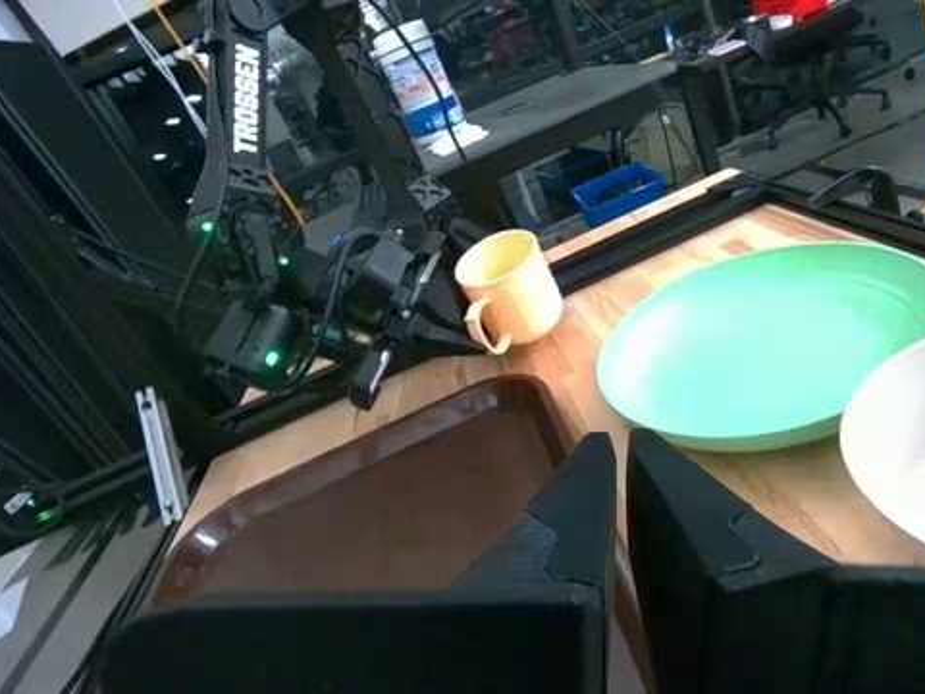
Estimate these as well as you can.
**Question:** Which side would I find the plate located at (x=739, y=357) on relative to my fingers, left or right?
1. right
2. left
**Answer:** 1

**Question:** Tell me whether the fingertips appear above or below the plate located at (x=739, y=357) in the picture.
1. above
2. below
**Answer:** 2

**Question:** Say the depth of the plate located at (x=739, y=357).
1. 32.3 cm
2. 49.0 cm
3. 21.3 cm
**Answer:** 2

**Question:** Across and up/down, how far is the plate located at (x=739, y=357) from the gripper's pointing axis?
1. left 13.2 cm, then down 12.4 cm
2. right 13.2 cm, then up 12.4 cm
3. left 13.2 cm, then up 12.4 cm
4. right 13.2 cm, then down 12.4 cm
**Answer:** 4

